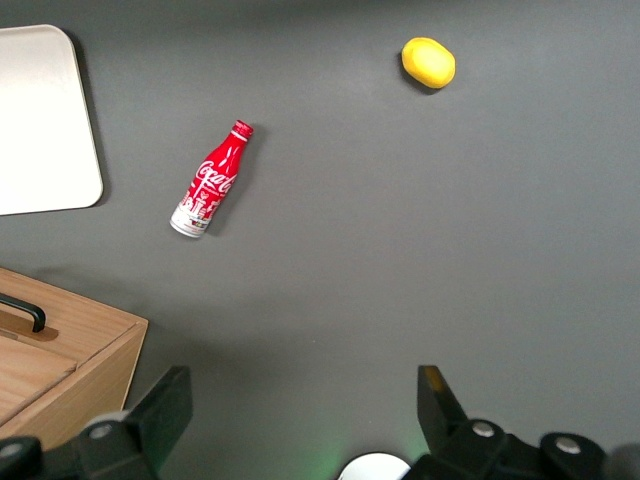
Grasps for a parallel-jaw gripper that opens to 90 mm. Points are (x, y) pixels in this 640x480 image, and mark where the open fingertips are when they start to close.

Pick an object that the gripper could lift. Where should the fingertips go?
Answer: [[411, 86], [441, 42]]

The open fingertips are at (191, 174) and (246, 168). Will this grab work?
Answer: Yes

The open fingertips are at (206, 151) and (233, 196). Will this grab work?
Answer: Yes

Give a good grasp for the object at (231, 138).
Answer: [[196, 166], [235, 192]]

